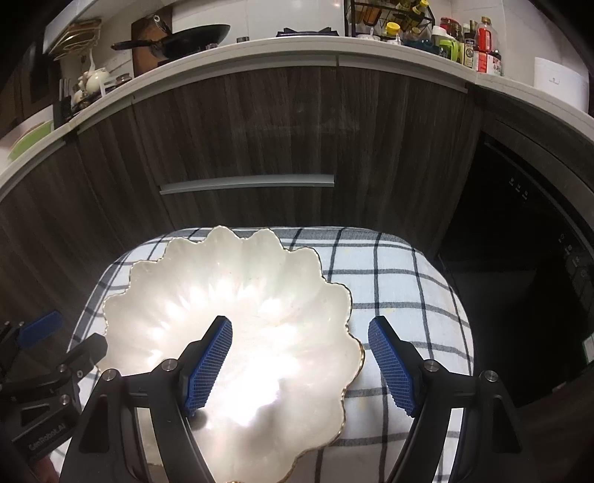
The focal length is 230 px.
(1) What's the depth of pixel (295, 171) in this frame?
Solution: 59.9 centimetres
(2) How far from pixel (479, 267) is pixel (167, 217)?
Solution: 101.0 centimetres
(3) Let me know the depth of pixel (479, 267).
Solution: 47.9 centimetres
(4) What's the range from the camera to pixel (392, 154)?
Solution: 53.2 centimetres
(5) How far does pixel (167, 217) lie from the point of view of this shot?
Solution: 73.0 centimetres
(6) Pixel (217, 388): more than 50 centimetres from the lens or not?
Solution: Nope
